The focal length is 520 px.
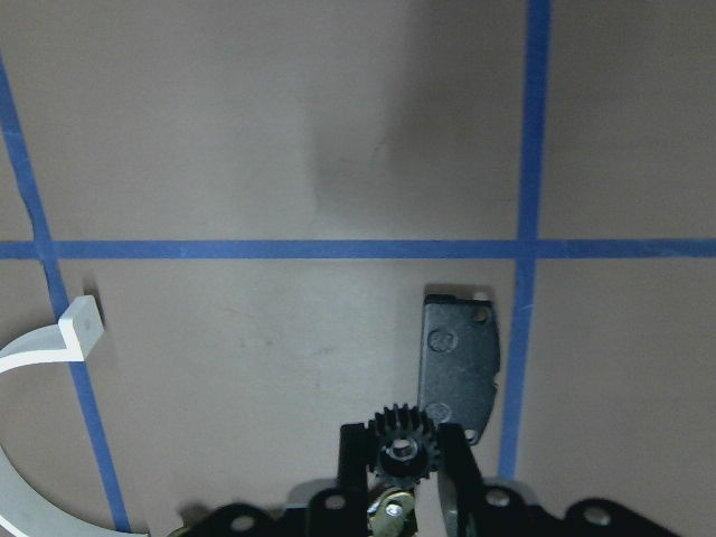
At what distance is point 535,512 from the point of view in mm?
114

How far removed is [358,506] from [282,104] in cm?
17.4

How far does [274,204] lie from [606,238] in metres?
0.16

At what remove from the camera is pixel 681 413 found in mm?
285

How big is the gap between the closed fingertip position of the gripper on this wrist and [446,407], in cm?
12.1

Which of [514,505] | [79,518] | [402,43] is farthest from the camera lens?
[79,518]

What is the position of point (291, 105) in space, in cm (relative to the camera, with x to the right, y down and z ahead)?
(-3.1, -7.3, 22.9)

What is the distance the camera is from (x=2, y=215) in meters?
0.25

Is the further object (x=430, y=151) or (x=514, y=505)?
(x=430, y=151)

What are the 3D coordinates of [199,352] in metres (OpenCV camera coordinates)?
(-0.087, 0.044, 0.279)

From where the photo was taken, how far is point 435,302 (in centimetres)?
25.5

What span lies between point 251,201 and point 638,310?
200 mm

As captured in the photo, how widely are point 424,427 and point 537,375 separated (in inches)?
5.77

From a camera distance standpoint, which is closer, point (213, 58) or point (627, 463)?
point (213, 58)

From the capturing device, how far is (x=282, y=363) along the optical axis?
280 millimetres

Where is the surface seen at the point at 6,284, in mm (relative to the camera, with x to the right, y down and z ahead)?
(-183, 7, 267)

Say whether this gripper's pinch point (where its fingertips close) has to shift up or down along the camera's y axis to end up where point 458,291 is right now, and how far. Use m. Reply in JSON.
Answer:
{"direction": "up", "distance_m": 0.047}

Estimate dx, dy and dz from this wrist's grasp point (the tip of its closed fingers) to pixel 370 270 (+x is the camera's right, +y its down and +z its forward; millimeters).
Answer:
(-8, -58, 98)

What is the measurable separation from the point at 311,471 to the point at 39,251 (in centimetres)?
19.1

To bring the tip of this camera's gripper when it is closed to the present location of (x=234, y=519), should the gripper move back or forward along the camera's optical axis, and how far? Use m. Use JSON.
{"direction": "back", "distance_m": 0.056}

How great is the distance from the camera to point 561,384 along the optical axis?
28.0 cm

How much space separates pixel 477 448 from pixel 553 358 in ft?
0.23

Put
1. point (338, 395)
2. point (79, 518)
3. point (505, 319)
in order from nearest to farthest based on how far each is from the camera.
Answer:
point (505, 319), point (338, 395), point (79, 518)

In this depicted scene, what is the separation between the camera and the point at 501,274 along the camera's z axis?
25.7cm

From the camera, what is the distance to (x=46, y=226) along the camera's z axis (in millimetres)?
254

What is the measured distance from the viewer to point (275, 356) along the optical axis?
0.914 ft

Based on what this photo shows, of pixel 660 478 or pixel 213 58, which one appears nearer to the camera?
pixel 213 58
